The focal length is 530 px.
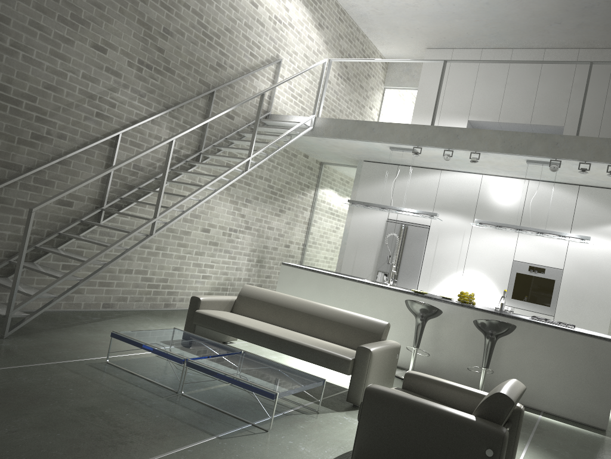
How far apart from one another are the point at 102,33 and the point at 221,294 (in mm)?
4258

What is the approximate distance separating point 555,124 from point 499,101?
1168 millimetres

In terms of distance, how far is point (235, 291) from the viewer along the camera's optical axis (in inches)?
348

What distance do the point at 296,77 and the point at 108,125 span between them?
4.14 m

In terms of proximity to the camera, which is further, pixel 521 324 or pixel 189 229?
pixel 189 229

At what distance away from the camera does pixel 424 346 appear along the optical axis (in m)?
6.69

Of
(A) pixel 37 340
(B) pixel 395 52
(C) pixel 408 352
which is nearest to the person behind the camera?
(A) pixel 37 340

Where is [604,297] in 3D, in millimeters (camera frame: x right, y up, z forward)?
(4221, -957, 7479)

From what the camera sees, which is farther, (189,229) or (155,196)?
(189,229)

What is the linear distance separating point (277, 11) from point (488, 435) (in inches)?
294

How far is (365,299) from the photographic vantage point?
23.4 ft

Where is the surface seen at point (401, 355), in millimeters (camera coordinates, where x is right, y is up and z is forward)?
(1241, -1618, 6815)

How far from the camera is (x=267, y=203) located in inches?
363

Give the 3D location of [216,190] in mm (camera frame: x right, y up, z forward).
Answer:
(-1109, 479, 6581)

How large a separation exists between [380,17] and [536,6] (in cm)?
290

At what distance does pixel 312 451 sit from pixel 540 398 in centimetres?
371

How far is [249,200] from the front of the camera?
8.74 metres

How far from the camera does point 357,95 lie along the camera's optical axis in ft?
37.9

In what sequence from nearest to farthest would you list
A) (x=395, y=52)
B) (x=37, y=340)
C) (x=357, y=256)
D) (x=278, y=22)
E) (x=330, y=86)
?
(x=37, y=340) → (x=278, y=22) → (x=357, y=256) → (x=330, y=86) → (x=395, y=52)

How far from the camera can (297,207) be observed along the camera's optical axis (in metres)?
10.1

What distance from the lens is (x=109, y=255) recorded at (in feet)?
21.1

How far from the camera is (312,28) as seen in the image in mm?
9561

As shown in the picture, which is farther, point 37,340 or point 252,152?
point 252,152
